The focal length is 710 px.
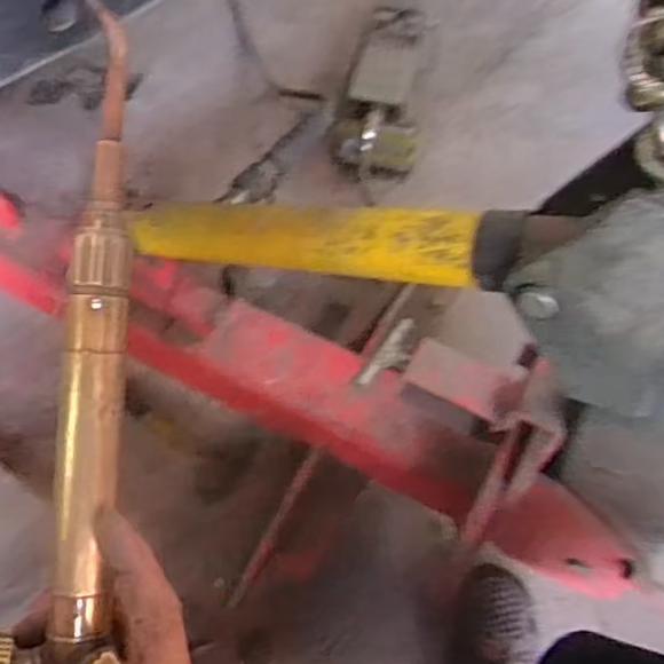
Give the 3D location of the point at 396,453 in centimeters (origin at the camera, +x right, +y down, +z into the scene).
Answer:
(6.9, 13.1, 75.7)

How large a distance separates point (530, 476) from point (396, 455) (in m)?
0.166

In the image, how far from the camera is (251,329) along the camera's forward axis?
2.679ft

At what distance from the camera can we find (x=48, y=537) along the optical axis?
0.901m

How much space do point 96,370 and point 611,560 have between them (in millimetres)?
569

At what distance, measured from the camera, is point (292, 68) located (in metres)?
1.324

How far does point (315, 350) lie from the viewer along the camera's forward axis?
80.0 centimetres

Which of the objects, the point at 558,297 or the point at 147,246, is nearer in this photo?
the point at 558,297

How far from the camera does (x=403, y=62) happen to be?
111.0 centimetres

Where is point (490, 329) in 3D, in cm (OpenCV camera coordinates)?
(18.6, -0.3, 82.7)

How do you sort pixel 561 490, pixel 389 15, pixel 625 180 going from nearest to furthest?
1. pixel 625 180
2. pixel 561 490
3. pixel 389 15

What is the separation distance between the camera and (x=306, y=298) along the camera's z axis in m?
1.057

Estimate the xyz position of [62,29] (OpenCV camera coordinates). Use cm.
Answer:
(-15.9, -17.9, 41.6)

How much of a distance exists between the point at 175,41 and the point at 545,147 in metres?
0.701

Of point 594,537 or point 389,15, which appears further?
point 389,15

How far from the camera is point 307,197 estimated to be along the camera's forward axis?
115.8 centimetres

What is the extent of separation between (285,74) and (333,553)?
905 millimetres

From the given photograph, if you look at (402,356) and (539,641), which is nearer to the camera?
(402,356)

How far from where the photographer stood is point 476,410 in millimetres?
624

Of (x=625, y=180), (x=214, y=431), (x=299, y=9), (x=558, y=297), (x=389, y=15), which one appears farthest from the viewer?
(x=299, y=9)

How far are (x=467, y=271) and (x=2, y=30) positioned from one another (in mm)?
317

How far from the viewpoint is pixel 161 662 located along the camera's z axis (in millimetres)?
286

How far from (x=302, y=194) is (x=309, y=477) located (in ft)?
1.748
